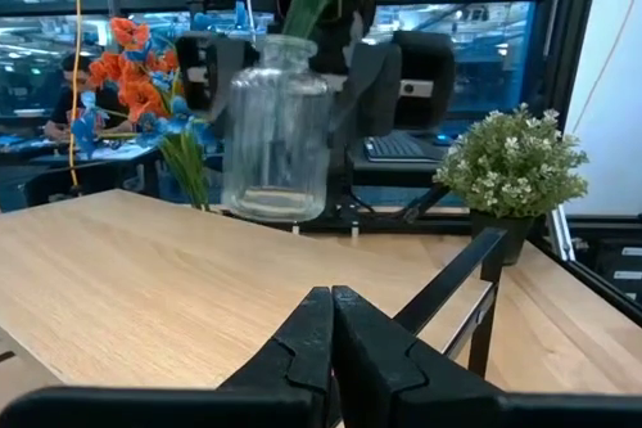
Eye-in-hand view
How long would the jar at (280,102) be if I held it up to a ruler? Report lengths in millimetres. 104 millimetres
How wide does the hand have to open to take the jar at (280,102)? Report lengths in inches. 2.2 inches
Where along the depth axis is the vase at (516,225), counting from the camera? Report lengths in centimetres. 58.2 centimetres
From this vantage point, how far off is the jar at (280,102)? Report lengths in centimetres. 22.2 centimetres
